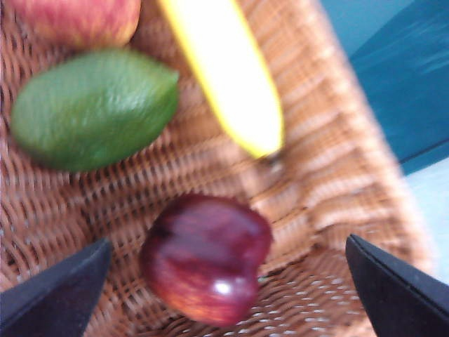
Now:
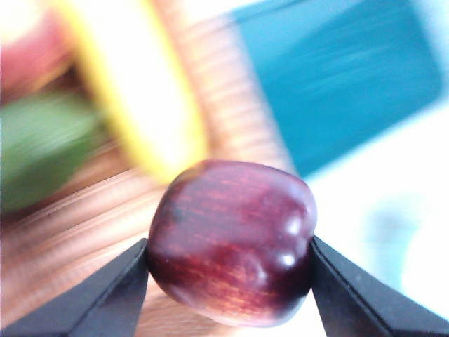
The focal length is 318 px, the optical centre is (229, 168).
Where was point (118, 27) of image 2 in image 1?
out of view
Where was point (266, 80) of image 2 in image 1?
[354, 56]
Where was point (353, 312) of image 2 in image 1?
on the gripper
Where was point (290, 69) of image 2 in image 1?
[382, 45]
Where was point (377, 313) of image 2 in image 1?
on the gripper
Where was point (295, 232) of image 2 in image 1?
moved
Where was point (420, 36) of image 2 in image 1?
out of view
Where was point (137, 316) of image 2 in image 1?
on the gripper
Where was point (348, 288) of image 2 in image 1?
on the gripper
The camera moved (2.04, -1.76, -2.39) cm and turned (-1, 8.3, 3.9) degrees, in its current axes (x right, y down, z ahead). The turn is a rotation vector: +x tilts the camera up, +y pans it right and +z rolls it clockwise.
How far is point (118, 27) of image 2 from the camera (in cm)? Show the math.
Match in image 1: out of view, so can't triangulate
Depth by eye ≈ 18.3 cm
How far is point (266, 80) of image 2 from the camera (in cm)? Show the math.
Match in image 1: (354, 56)
Lens distortion: small
With the camera's turn undone = (354, 56) rotated by (1, -8.3, -3.9) degrees = (296, 48)
Shift in y = 48 - 80 = -32 px
Pixels from centre = 48 - 168 = -120 px
Depth = (focal length · move down - pixels from centre · move ahead) / shift = (318 · (-1.76) - (-120) · (-2.39)) / (-32) = (-559.68 - 286.8) / (-32) = -846.48 / (-32) = 26.5 cm
